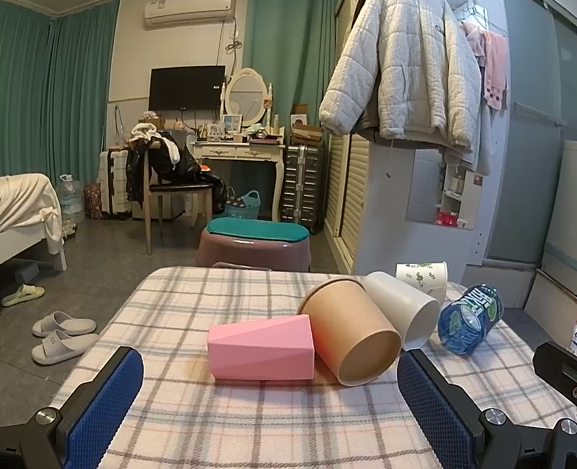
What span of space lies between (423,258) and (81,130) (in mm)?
3416

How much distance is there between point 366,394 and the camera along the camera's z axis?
0.271 meters

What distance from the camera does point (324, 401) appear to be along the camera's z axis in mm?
260

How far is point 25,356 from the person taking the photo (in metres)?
0.790

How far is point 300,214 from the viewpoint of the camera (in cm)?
251.4

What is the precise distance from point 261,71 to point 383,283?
106.13 inches

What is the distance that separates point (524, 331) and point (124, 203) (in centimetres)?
314.5

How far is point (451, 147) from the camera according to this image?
1088mm

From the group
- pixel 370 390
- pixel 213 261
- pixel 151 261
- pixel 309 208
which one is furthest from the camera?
pixel 309 208

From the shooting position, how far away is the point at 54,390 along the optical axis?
0.701m

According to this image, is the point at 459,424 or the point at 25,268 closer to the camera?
the point at 459,424

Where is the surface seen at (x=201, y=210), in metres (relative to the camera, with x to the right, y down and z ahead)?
(-0.783, -0.219, 2.733)

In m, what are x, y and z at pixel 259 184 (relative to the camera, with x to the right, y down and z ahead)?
(-0.244, -0.426, 2.629)

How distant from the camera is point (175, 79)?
2.529 meters

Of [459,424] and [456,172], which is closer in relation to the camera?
[459,424]

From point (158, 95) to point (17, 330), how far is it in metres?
2.398

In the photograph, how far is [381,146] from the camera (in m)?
1.254

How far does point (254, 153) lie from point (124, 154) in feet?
3.816

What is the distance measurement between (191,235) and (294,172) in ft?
3.054

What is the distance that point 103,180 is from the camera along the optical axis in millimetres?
2479

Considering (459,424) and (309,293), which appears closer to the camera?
(459,424)

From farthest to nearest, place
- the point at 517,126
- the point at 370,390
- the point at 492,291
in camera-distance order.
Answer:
the point at 517,126
the point at 492,291
the point at 370,390

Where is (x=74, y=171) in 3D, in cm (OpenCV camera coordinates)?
(-237.0, -76.9, 283.4)
